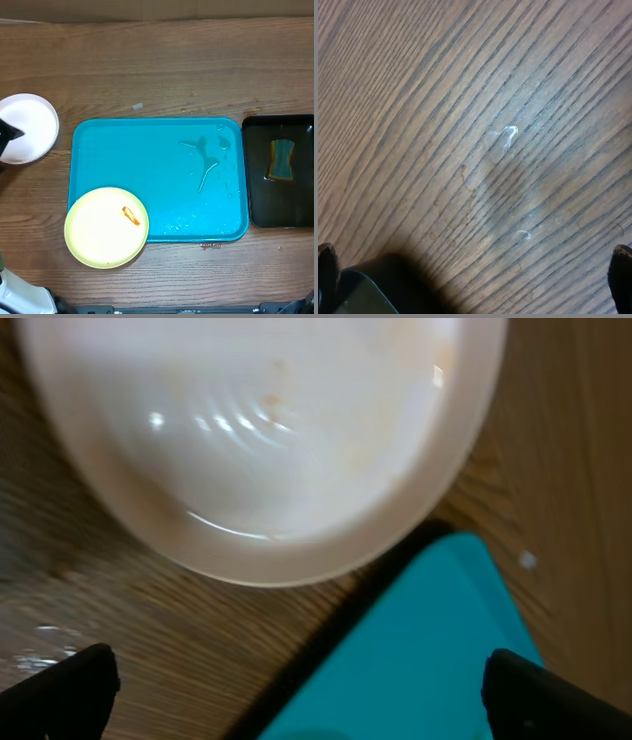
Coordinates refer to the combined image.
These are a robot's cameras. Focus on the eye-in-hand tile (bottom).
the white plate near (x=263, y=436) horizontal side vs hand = left
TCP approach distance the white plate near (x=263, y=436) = 8.9 cm
